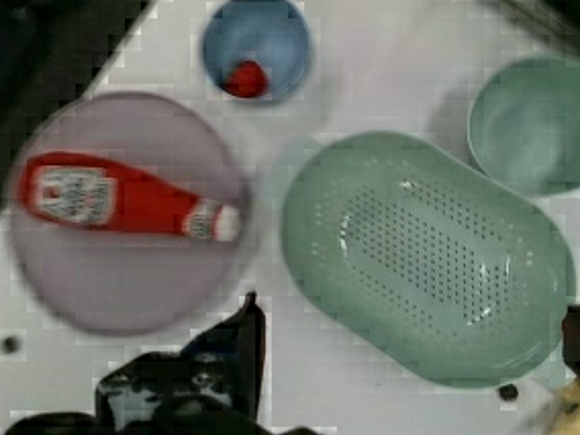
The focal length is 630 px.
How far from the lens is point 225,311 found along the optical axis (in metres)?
0.606

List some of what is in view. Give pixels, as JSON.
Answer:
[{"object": "strainer", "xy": [425, 254]}, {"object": "round mint-green cup", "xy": [546, 123]}]

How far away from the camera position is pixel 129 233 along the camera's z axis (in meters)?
0.593

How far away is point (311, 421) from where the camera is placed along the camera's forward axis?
24.20 inches

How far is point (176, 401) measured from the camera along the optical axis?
0.105 meters

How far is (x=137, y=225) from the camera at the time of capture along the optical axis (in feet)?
1.831

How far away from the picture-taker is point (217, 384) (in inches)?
4.37

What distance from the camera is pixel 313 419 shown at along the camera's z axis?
0.615m
